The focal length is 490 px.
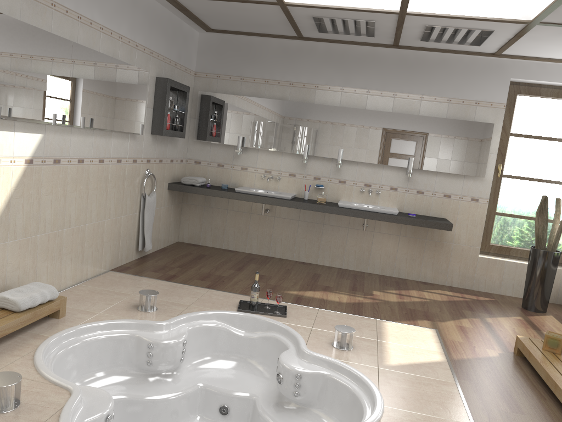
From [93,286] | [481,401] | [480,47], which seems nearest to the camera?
[481,401]

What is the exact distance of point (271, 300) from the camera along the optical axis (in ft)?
14.2

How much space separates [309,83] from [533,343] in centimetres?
361

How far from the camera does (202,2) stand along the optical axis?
4.59m

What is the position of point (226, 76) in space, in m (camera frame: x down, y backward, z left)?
(-1.63, -5.92, 0.66)

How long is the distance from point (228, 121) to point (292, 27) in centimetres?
140

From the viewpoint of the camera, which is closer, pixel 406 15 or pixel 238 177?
pixel 406 15

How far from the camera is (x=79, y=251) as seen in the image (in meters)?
4.06

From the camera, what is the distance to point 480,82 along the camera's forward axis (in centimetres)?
541

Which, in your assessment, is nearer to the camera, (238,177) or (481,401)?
(481,401)

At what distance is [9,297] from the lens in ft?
9.85

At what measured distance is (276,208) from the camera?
5.97 m

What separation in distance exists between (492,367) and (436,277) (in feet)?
7.59

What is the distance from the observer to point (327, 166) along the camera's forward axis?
229 inches

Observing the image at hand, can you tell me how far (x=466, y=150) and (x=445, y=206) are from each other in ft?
2.20

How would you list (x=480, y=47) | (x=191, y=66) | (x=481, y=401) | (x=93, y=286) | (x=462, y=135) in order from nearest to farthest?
(x=481, y=401), (x=93, y=286), (x=480, y=47), (x=462, y=135), (x=191, y=66)

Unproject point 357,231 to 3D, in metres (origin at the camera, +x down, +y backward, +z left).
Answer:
(0.24, -5.82, -0.91)

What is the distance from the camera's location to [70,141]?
3726 millimetres

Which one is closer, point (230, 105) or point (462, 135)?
point (462, 135)

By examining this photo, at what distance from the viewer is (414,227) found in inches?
224

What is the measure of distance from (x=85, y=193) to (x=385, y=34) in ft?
10.7

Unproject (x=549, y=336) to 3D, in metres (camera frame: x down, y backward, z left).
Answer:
(0.90, -3.49, -1.92)

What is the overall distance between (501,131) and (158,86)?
3.75m
